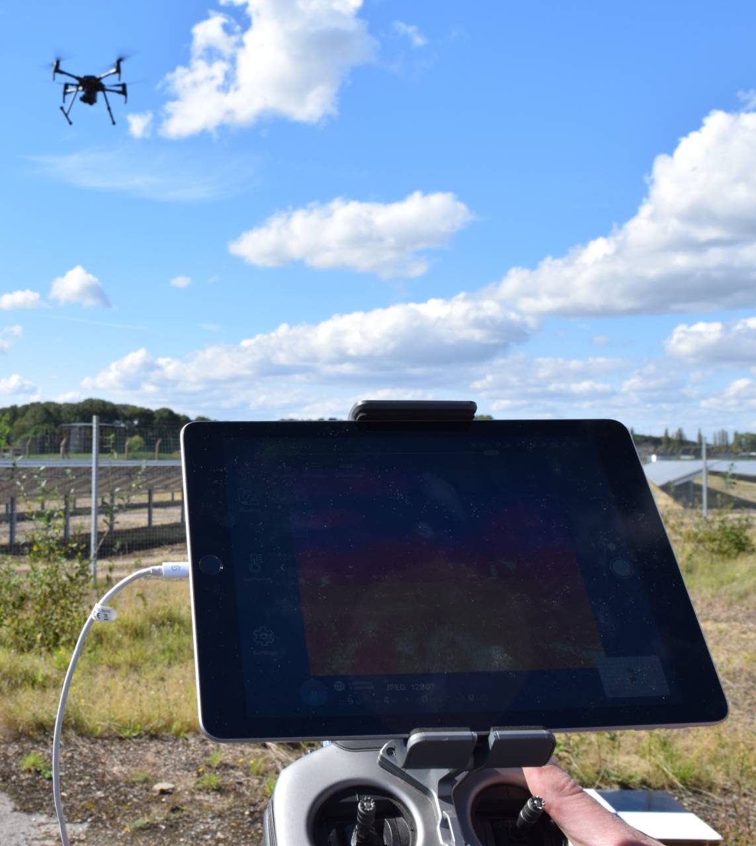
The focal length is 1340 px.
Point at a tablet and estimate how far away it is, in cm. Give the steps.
Location: (436, 581)
Edge pixels: (190, 560), (690, 607)
Apparent span = sqrt((690 - 190)**2 + (607 - 560)**2) = 502 px
Actual span ~ 24.0 cm
Distance = focal length * actual span / apparent span = 1340 * 24.0 / 502 = 64.1 cm
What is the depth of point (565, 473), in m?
0.662
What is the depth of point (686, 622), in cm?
64.7
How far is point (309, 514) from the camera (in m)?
0.645
